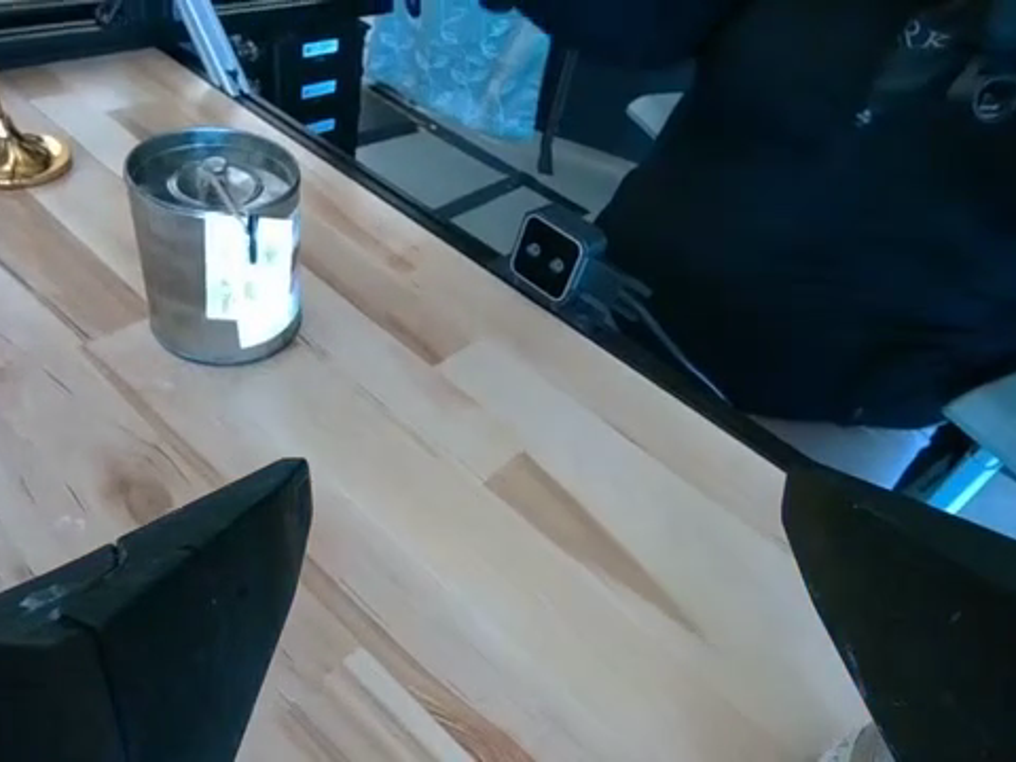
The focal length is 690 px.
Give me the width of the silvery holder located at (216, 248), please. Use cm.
About 7.4 centimetres across.
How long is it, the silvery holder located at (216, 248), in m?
Around 0.115 metres long.
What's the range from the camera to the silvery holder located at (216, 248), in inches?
Depth: 11.8 inches.
